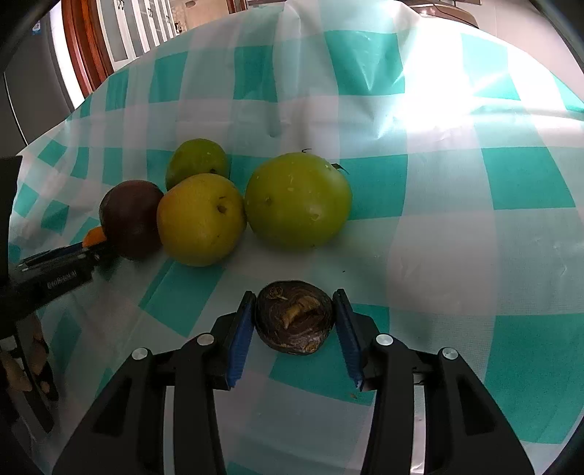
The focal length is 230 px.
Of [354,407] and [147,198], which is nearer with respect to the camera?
[354,407]

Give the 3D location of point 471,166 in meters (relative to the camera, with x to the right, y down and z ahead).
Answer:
(0.108, -0.047, 0.098)

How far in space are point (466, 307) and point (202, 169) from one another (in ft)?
0.631

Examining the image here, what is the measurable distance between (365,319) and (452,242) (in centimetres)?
5.8

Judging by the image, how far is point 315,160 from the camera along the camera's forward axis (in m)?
0.122

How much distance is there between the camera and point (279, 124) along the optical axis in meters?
0.177

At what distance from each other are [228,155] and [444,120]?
0.188 meters

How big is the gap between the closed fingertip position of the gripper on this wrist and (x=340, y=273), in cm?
3.2

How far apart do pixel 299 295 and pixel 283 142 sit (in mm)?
138

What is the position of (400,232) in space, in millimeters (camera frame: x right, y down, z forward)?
(61, -6, 118)

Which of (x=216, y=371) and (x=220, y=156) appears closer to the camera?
(x=216, y=371)

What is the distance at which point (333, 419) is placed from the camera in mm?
84

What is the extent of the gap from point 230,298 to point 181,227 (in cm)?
5.3

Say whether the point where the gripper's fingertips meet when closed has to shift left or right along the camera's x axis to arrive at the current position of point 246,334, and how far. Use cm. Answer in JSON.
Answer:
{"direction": "left", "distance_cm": 2.2}

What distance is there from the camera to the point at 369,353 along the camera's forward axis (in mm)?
72

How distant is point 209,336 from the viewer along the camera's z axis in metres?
0.078

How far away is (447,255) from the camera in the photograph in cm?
9.0

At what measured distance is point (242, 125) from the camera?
0.606 feet

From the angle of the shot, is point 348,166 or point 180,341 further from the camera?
point 348,166

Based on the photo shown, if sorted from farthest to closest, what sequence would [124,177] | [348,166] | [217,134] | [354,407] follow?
[124,177] > [217,134] > [348,166] > [354,407]

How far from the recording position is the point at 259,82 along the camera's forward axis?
0.523ft

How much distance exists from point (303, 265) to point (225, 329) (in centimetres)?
6.8

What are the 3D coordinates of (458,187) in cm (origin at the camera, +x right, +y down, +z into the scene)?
(9.5, -3.2, 10.1)

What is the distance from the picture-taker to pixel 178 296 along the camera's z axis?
139 millimetres

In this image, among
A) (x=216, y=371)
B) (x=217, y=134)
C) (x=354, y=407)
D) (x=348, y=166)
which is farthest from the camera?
(x=217, y=134)

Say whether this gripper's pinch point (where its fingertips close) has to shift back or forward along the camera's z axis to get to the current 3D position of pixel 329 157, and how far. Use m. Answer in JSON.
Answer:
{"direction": "forward", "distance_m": 0.043}

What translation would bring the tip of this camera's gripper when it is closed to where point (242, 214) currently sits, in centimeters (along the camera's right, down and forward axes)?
(-3.3, -5.4, 0.9)
